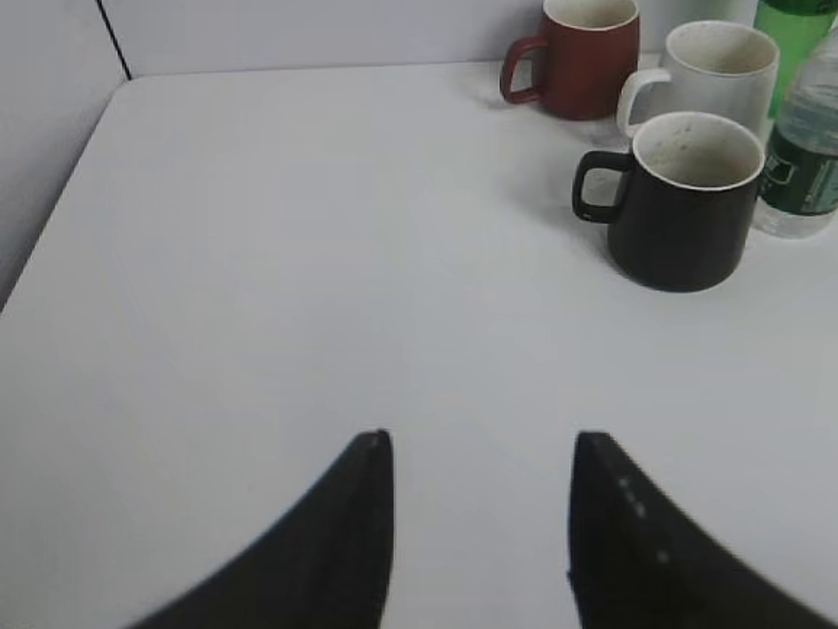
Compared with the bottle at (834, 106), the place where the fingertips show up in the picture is lower.
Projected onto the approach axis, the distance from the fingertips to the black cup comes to 326 mm.
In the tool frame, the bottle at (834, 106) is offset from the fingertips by 223 mm right, 20 mm up and 356 mm forward.
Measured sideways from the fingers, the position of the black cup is 127 mm right.
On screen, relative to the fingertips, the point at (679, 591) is lower.
